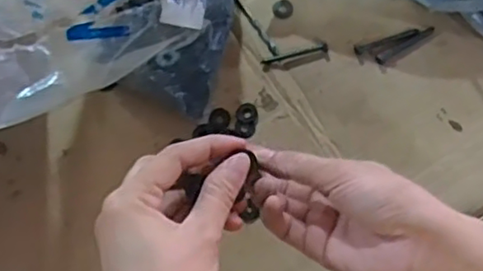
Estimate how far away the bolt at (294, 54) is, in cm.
57.5
